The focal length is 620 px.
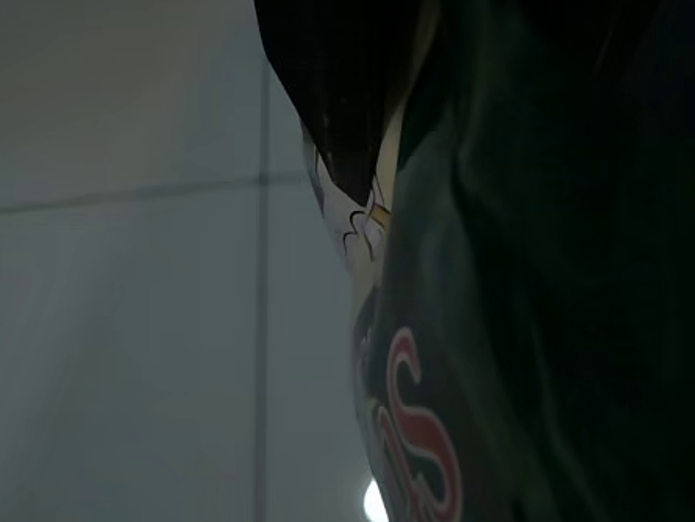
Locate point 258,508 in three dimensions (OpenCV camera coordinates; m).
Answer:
(-0.083, 0.231, 0.579)

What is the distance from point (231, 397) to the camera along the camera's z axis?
619 mm

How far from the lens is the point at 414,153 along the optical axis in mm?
70

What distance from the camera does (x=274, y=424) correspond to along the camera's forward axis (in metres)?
0.603

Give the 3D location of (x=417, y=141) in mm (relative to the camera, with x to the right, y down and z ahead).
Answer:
(8, -13, 69)

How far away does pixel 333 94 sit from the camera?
0.075 meters

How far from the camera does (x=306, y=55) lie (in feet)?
0.237

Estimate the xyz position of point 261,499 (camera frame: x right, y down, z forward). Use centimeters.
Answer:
(-8.0, 22.3, 58.1)

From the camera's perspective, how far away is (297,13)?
2.70 inches

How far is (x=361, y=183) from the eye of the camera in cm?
8.8

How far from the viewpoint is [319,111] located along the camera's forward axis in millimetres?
78

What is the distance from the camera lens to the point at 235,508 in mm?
582
